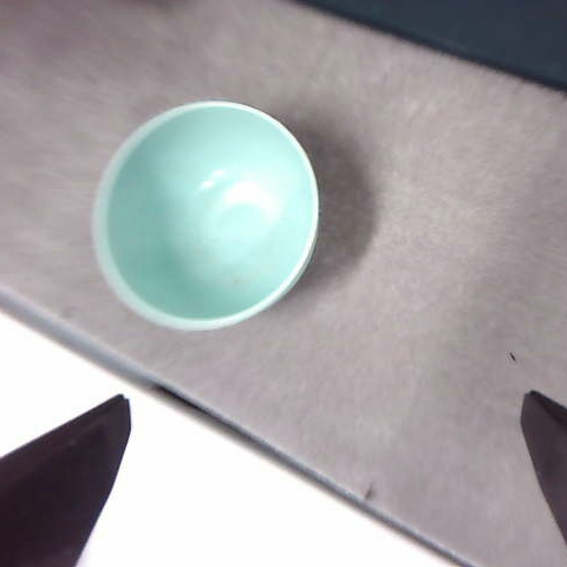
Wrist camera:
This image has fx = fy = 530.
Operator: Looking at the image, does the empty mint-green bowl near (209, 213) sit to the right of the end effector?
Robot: no
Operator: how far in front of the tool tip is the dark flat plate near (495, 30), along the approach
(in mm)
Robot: 236 millimeters
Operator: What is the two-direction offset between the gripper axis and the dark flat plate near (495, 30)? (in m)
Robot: right 0.097 meters; up 0.096 meters
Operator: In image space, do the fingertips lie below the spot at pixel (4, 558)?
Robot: no
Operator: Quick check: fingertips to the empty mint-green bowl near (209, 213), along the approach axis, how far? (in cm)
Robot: 21.9 centimeters
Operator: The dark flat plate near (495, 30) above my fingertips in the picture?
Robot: yes
